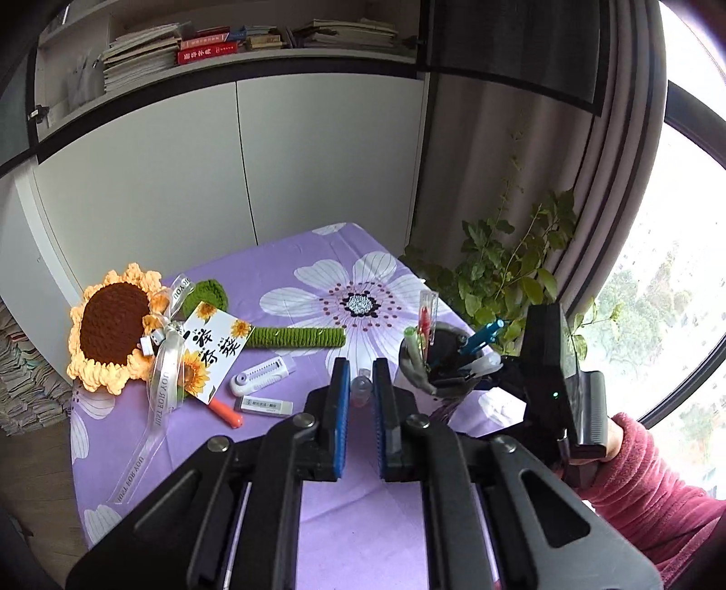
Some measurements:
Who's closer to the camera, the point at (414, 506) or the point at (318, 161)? The point at (414, 506).
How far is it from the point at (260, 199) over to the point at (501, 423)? 66.0 cm.
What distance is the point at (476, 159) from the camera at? 68.2 cm.
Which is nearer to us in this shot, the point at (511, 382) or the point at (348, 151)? The point at (511, 382).
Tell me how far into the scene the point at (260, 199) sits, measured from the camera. 61.9 cm.
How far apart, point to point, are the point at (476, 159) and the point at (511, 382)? 67.7 cm.
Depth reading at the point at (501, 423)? 25.7 cm.
